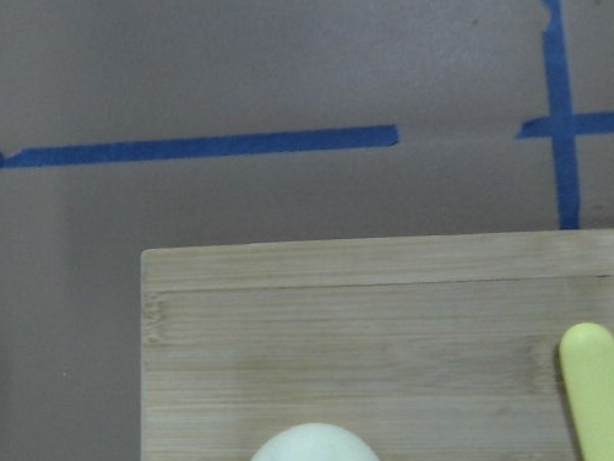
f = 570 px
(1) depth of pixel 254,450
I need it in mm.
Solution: Approx. 238 mm
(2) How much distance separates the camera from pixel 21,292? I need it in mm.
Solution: Approx. 267 mm
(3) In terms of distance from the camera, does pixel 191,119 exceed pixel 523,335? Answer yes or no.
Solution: Yes
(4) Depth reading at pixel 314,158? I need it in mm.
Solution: Approx. 264 mm
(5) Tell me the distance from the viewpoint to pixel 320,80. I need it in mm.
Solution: Approx. 267 mm
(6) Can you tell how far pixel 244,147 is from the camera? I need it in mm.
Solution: Approx. 267 mm
